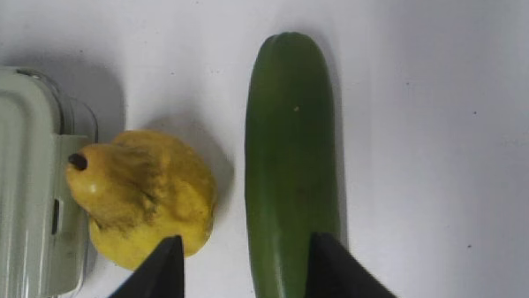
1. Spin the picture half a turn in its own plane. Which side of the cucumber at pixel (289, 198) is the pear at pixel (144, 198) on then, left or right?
right
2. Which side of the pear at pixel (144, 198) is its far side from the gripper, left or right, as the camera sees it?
left
